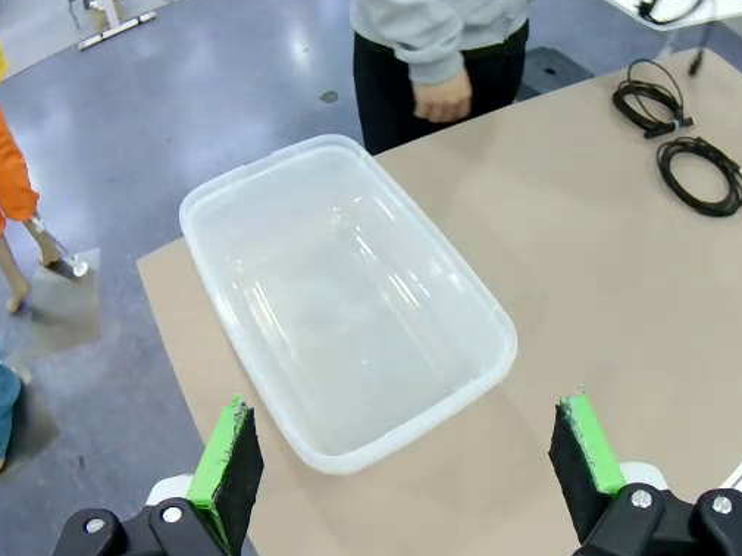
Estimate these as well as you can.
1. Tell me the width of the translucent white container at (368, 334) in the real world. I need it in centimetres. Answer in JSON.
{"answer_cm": 21.5}
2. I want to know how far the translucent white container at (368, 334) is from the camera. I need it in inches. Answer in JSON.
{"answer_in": 22.2}
